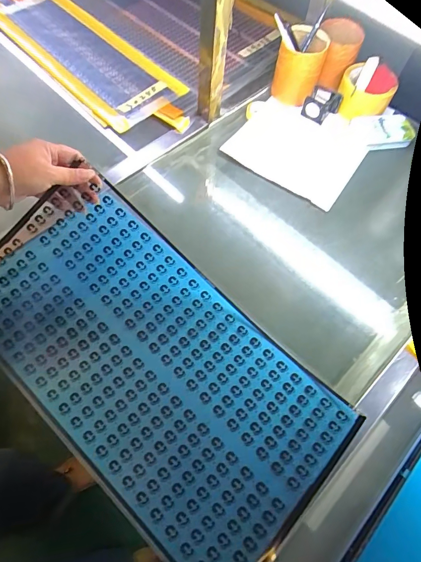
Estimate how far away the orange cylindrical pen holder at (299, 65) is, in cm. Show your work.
Edge pixels: (309, 26), (282, 103)
Physical size ≈ 15.2 cm
Apparent size = √((309 − 282)² + (103 − 26)²) = 82 px
Focal length ≈ 370 px
Distance from the camera = focal length × physical size ÷ apparent size = 370 × 15.2 ÷ 82 = 68.6 cm
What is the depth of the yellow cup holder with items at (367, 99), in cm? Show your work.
Edge pixels: (337, 90), (397, 90)
Physical size ≈ 11.0 cm
Apparent size = 397 − 337 = 60 px
Distance from the camera = focal length × physical size ÷ apparent size = 370 × 11.0 ÷ 60 = 67.8 cm
